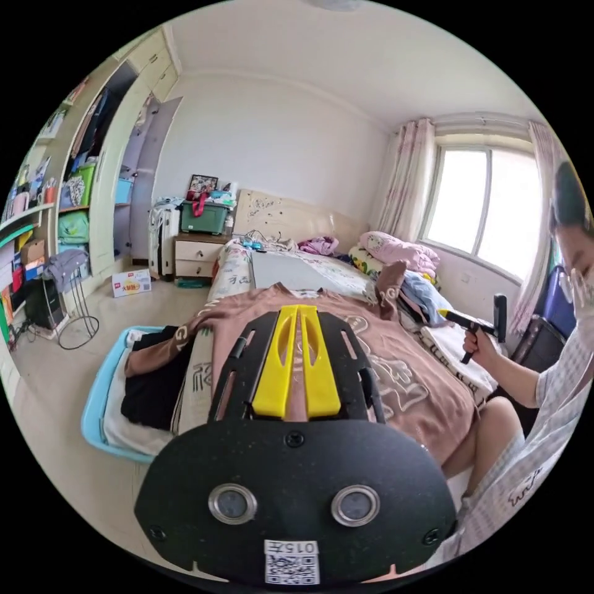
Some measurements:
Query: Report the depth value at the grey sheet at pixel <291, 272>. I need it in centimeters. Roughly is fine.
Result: 112 centimeters, roughly.
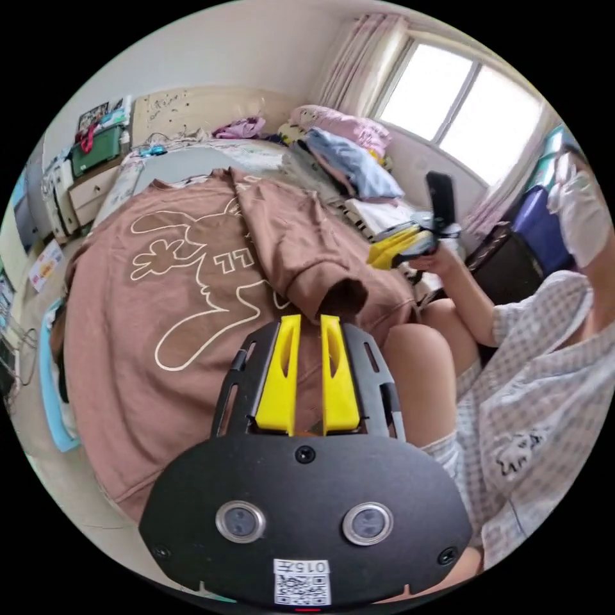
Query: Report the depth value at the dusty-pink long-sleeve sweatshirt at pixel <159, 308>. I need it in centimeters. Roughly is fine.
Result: 21 centimeters, roughly.
